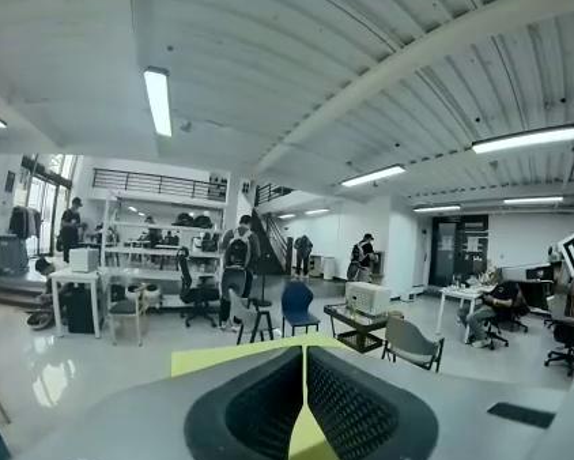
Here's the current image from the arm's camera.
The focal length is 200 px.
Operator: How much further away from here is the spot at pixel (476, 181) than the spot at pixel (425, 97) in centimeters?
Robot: 188 cm
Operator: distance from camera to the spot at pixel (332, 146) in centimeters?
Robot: 370 cm
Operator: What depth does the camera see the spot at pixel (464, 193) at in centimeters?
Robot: 473 cm
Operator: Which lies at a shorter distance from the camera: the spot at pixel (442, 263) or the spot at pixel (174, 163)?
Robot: the spot at pixel (174, 163)
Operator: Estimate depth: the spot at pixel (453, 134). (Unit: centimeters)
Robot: 251 cm
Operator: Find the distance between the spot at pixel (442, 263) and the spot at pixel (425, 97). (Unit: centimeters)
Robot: 672 cm
